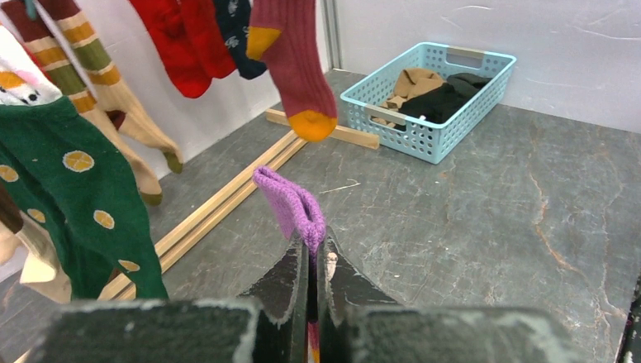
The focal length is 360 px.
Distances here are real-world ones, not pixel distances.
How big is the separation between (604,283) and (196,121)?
695mm

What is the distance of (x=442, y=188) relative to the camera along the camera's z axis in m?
0.557

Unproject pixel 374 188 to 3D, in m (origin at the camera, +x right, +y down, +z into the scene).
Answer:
(0.087, 0.011, 0.580)

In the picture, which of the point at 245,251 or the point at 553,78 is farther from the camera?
the point at 553,78

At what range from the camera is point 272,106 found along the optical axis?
33.84 inches

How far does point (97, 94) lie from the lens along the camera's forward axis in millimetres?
480

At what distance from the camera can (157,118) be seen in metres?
0.653

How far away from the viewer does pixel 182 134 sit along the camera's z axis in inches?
27.54

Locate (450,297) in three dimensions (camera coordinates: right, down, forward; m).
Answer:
(0.153, 0.137, 0.417)

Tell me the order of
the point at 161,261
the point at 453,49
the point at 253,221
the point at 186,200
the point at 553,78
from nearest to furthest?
the point at 161,261 → the point at 253,221 → the point at 186,200 → the point at 553,78 → the point at 453,49

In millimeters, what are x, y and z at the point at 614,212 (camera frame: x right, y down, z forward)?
(398, 42, 479)

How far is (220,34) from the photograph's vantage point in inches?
20.87

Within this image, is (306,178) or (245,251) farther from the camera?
(306,178)

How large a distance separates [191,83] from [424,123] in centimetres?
37.9

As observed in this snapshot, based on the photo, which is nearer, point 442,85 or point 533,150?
point 533,150

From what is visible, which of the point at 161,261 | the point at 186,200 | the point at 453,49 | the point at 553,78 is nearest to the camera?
the point at 161,261

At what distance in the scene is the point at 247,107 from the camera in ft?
2.643

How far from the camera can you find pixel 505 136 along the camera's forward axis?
25.02 inches

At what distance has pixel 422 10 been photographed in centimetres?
76.4

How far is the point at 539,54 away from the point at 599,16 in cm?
10.0

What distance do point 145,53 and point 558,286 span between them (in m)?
0.690

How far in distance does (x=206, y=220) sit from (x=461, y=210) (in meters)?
0.381

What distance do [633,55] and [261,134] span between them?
2.178ft
